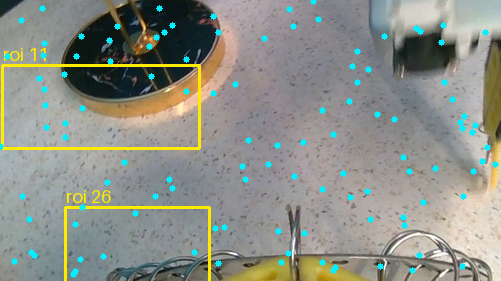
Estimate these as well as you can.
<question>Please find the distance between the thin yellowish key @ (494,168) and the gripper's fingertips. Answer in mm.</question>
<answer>210</answer>
